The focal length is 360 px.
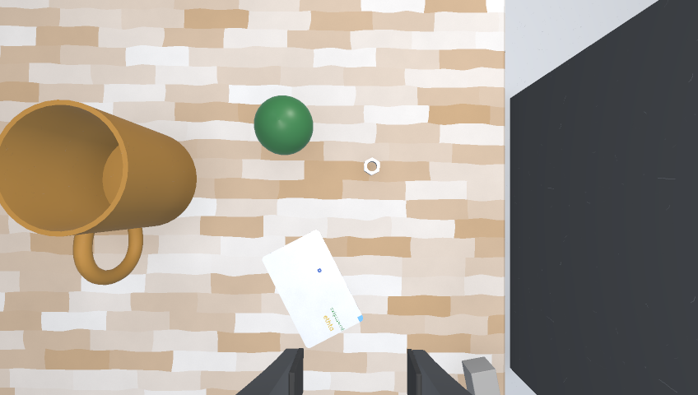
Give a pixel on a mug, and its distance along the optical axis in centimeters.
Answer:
(84, 178), 27.9 centimeters

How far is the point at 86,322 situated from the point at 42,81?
0.209 meters

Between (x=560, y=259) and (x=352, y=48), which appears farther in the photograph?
(x=560, y=259)

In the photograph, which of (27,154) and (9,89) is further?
(9,89)

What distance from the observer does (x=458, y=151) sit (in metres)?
0.304

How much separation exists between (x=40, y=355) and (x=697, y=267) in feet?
2.504

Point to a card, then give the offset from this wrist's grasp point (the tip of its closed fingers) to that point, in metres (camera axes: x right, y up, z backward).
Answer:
(312, 289), offset (-0.033, -0.019, -0.180)

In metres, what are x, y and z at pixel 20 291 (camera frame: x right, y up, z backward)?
(-0.277, -0.080, -0.301)

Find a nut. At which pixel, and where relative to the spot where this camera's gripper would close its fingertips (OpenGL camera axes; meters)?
(371, 160), offset (0.017, 0.089, -0.176)

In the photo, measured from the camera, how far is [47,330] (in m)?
0.301

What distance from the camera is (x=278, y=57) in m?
0.306

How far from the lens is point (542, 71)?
1.073m

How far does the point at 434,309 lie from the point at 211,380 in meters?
0.196

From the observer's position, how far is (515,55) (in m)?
1.073

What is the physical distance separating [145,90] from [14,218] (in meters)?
0.144

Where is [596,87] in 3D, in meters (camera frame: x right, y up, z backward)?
(0.482, 0.214, -0.696)

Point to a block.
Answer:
(481, 377)

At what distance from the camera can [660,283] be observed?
0.549m

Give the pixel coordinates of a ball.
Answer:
(283,125)

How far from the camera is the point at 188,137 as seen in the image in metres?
0.304

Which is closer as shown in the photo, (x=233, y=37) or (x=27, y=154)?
(x=27, y=154)

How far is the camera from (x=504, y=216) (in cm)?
30.4
